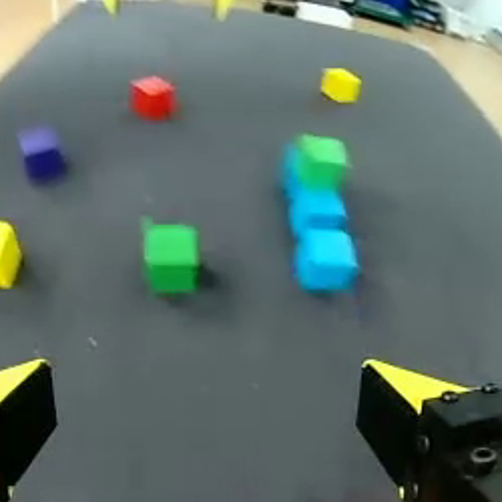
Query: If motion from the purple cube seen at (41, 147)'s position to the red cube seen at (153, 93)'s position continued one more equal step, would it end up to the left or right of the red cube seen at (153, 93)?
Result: Right.
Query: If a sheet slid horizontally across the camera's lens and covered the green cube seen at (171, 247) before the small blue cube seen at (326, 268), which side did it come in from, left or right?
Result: Left.
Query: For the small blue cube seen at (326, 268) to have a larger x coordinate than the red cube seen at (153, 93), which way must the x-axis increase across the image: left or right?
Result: Right.
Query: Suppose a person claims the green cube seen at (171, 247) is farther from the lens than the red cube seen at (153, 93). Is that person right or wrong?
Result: Wrong.
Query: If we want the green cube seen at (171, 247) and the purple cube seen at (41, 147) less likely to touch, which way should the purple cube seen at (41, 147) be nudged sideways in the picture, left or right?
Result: Left.
